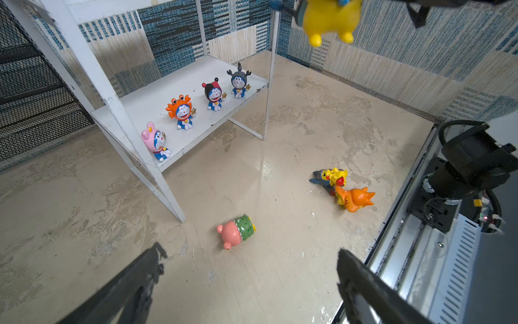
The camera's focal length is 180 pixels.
How far forward must the end effector still travel before its fingertips draw level with the black-and-red hood near <213, 94>? I need it in meters. Roughly is fine. Tell me briefly.
=> Estimated 0.25m.
Is moving up or moving down in the wrist cam view what aims the gripper at the orange crab hood near <181, 111>? Answer in a sentence.
=> The answer is up.
what's the in-plane offset to the black-and-red hood near <213, 94> from the tool tip's line
I need it in meters. Roughly is fine. Answer in a sentence.
=> Shift it 0.05m to the left and 0.04m up.
From the tips of the fingers, how far forward along the approach axis is the grey hood near <239, 82>? I need it in meters. Roughly is fine. Tell me briefly.
=> 0.29m in the pointing direction.
Please say if the orange crab hood near <181, 111> is on the left or right of the tool. Tell me briefly.
=> Confirmed: left.
left/right distance from the fingertips to the pink hood near <155, 140>
I need it in meters. Roughly is fine. Answer in a sentence.
=> That's 0.12m to the left.
Tell me whether the hand should shift up or down, as the wrist camera sees it, to point at the grey hood near <239, 82>. Answer in a sentence.
=> That's a move up.
